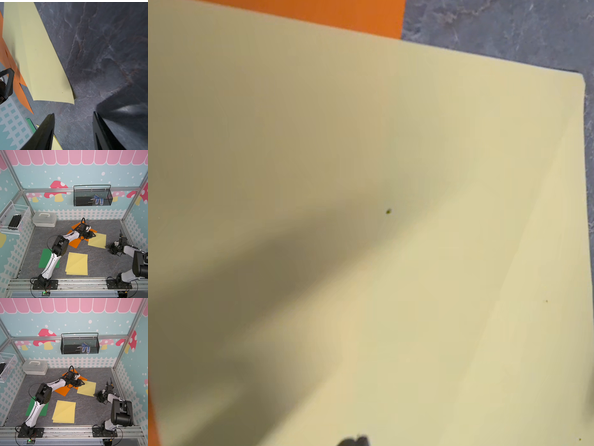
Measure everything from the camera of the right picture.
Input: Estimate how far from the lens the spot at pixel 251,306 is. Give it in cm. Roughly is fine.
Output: 11 centimetres
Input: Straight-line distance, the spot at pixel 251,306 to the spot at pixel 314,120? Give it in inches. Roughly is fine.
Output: 2 inches
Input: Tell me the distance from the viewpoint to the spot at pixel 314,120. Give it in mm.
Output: 117 millimetres
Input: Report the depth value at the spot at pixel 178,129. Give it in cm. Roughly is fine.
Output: 10 centimetres
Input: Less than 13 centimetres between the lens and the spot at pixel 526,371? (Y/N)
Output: N
